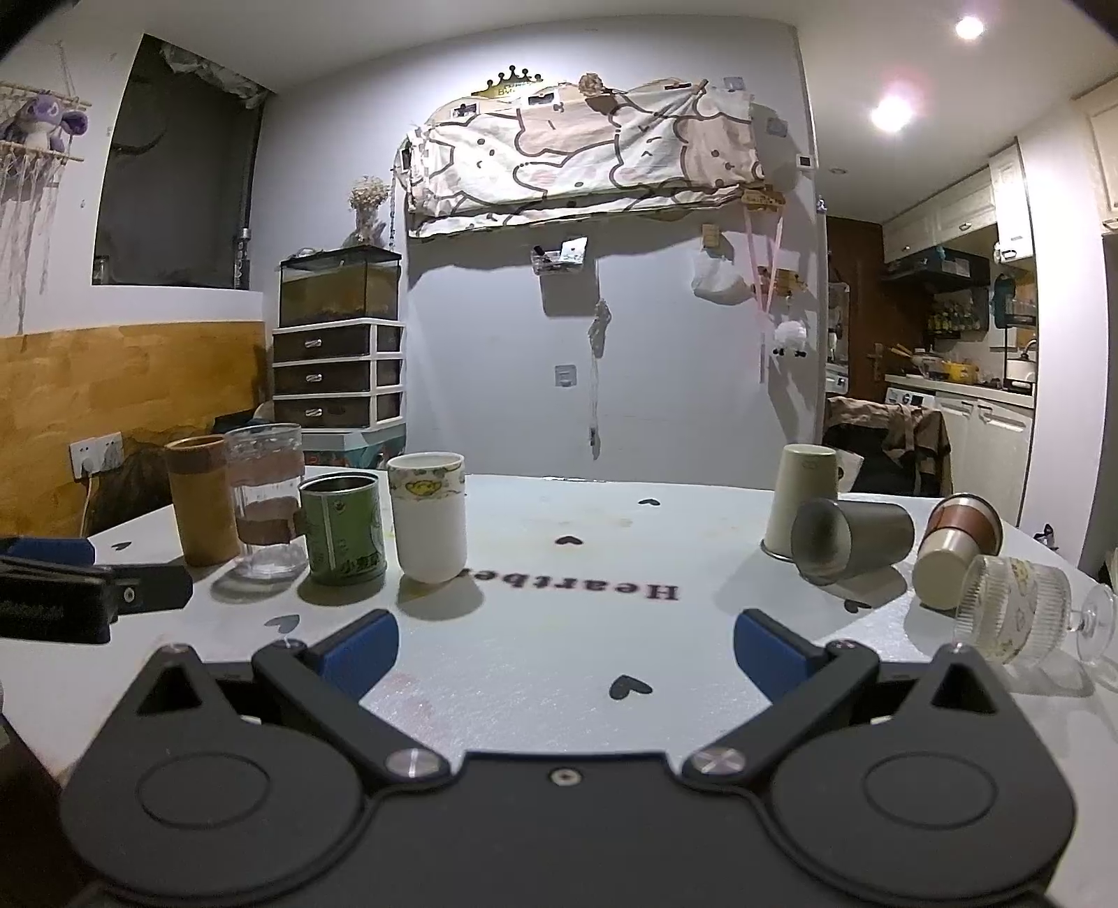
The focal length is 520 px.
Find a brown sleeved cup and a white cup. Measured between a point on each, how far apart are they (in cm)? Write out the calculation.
Brown sleeved cup: at (195, 462), depth ≈ 38.9 cm
White cup: at (425, 483), depth ≈ 37.8 cm
Offset in the image plane ≈ 23.8 cm
Depth offset = 38.9 − 37.8 = 1.1 cm
Straight-line distance = √(offset in the image plane² + depth offset²) = √(23.8² + 1.1²) = 23.8 cm
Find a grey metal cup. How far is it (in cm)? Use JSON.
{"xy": [840, 540], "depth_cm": 39.6}
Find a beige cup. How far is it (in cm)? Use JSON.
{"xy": [964, 524], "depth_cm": 33.9}
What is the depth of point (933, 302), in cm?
266.7
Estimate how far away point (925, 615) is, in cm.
32.9
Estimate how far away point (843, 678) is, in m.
0.07
